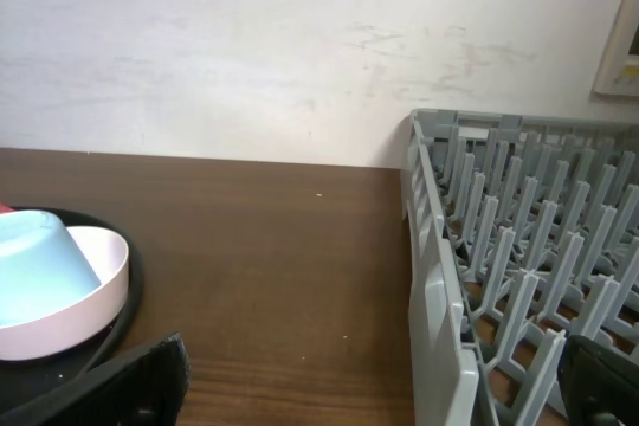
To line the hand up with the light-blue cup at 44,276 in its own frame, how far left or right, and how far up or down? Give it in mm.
Left: 226 mm; down: 80 mm
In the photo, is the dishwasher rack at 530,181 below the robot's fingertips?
No
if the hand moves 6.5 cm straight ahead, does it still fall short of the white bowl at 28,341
Yes
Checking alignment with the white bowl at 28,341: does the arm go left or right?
Left
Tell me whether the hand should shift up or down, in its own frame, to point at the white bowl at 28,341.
Down
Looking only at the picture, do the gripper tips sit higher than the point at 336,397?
Yes
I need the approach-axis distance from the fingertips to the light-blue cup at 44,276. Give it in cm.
Approx. 14.9 cm
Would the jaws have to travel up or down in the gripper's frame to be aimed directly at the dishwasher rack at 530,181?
Down
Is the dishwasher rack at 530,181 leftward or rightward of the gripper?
Right
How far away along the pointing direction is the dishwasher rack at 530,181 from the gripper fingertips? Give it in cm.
Approx. 32.4 cm
